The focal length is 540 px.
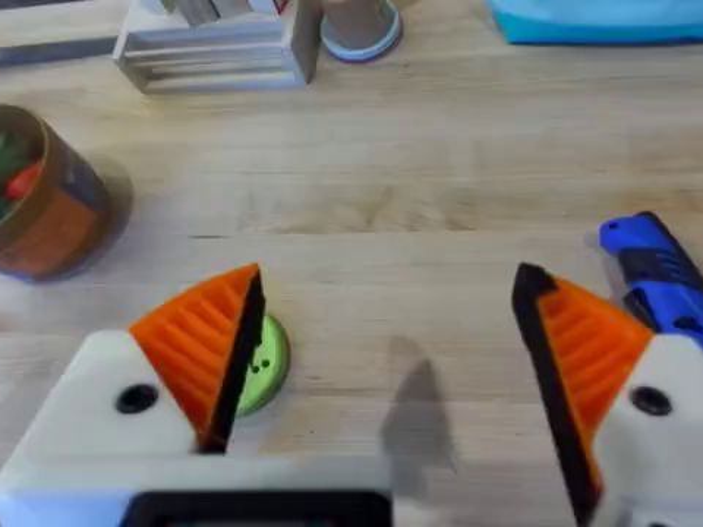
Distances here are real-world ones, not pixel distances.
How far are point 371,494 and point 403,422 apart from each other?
293mm

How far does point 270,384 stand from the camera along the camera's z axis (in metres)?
0.407

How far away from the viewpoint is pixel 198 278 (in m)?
0.476

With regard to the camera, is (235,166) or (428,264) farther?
(235,166)

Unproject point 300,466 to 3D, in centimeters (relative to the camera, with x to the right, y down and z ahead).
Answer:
(-1.1, 4.4, 11.6)

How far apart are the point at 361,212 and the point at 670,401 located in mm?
340

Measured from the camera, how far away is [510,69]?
0.485 meters

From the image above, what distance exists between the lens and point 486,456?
0.371 metres

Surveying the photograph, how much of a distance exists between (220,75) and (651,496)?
53.2 centimetres

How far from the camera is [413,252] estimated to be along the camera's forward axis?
0.440m

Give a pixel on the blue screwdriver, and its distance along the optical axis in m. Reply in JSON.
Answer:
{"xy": [675, 300], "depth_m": 0.345}

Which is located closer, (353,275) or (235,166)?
(353,275)

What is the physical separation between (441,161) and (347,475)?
1.263ft

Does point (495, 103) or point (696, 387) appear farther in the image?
point (495, 103)

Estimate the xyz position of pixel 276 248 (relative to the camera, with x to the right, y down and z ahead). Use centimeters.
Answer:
(-6.5, -1.4, 47.0)

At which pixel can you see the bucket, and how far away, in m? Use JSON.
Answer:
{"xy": [9, 189], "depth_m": 0.475}

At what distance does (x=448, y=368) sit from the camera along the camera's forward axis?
0.399 m

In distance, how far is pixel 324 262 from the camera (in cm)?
45.4

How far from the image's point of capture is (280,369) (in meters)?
0.415
